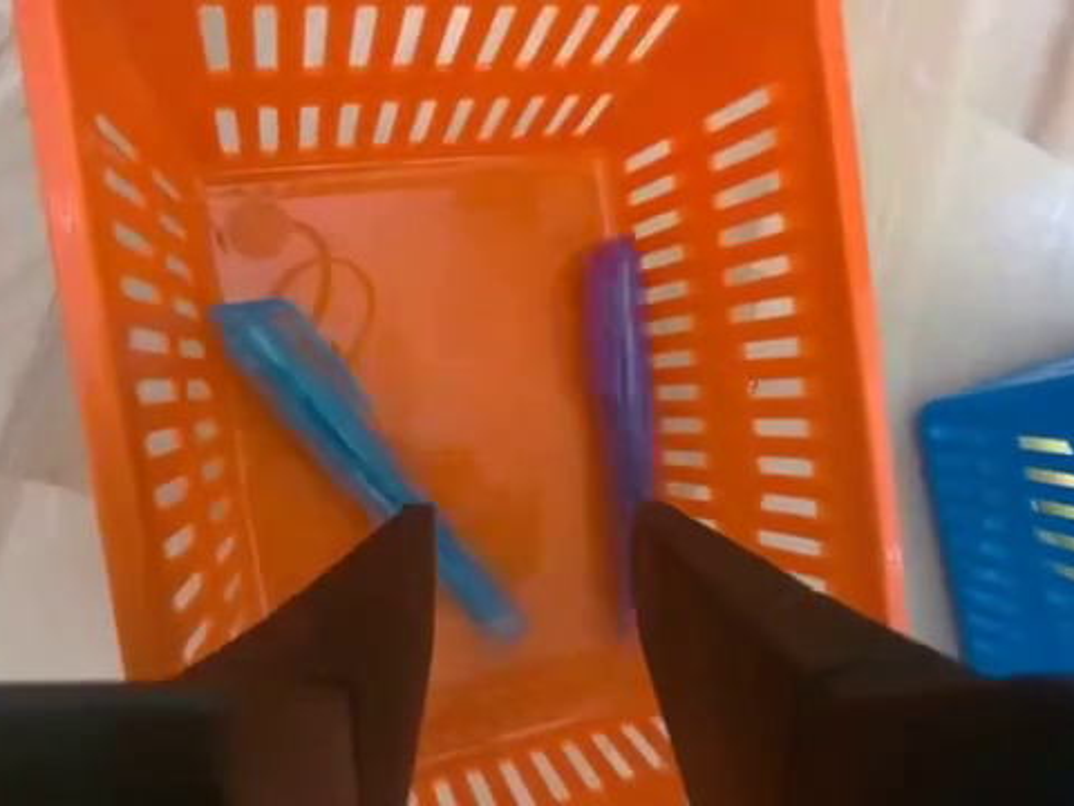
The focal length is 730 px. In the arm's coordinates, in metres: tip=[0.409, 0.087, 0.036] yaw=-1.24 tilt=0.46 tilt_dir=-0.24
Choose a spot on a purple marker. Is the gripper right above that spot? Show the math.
Purple marker: at (616, 404)
Where the gripper would land: (469, 499)
Gap right in the picture ≈ 0.031 m
Gap up in the picture ≈ 0.020 m
Picture right, in the arm's axes = (cos(yaw), sin(yaw)) = (cos(-1.24), sin(-1.24)) = (0.325, -0.946)
Picture up, in the arm's axes = (-sin(yaw), cos(yaw)) = (0.946, 0.325)
Move = gap right × picture right + gap up × picture up = 0.031 × (0.325, -0.946) + 0.020 × (0.946, 0.325) = (0.029, -0.023) m
Goal = tip + move = (0.409, 0.087) + (0.029, -0.023) = (0.438, 0.064) m
Distance to move = √(0.029² + (-0.023)²) = 0.037 m
Lined up (within 0.02 m)? 0.037 ≥ 0.02, so no
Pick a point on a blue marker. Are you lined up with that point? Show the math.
Blue marker: at (354, 457)
Where the gripper would land: (469, 499)
Gap right in the picture ≈ -0.026 m
Gap up in the picture ≈ 0.009 m
Picture right, in the arm's axes = (cos(yaw), sin(yaw)) = (cos(-1.24), sin(-1.24)) = (0.325, -0.946)
Picture up, in the arm's axes = (-sin(yaw), cos(yaw)) = (0.946, 0.325)
Move = gap right × picture right + gap up × picture up = -0.026 × (0.325, -0.946) + 0.009 × (0.946, 0.325) = (0.000, 0.028) m
Goal = tip + move = (0.409, 0.087) + (0.000, 0.028) = (0.409, 0.115) m
Distance to move = √(0.000² + 0.028²) = 0.028 m
Lined up (within 0.02 m)? 0.028 ≥ 0.02, so no
